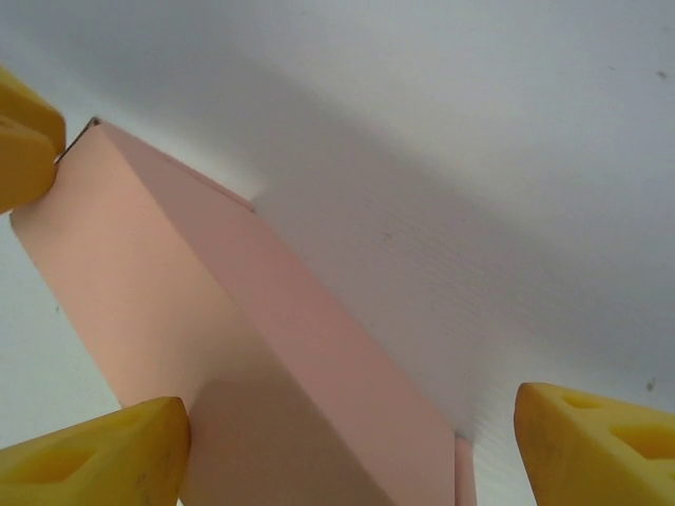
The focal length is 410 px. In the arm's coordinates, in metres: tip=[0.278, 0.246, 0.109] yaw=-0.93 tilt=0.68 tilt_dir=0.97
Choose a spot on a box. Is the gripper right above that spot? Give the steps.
Box: pixel (223, 349)
Spot straight below the gripper: (346, 406)
Offset right in the image ≈ -0.029 m
Offset up in the image ≈ 0.013 m
Image right, in the arm's axes = (cos(yaw), sin(yaw)) = (cos(-0.93), sin(-0.93)) = (0.598, -0.802)
Image up, in the arm's axes = (-sin(yaw), cos(yaw)) = (0.802, 0.598)
Move = offset right × image right + offset up × image up = -0.029 × (0.598, -0.802) + 0.013 × (0.802, 0.598) = (-0.007, 0.031) m
Target = tip + move = (0.278, 0.246) + (-0.007, 0.031) = (0.271, 0.277) m
Distance to move = √((-0.007)² + 0.031²) = 0.032 m
Lined up (within 0.02 m)? 0.032 ≥ 0.02, so no
